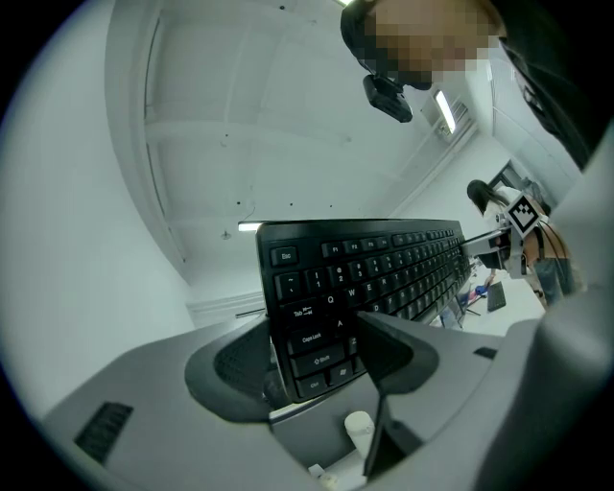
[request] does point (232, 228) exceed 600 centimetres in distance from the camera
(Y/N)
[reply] N
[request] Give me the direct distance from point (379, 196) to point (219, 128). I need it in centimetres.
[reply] Roughly 409 centimetres
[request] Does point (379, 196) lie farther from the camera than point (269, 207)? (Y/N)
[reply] Y
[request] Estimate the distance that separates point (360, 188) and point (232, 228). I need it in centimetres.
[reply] Roughly 312 centimetres
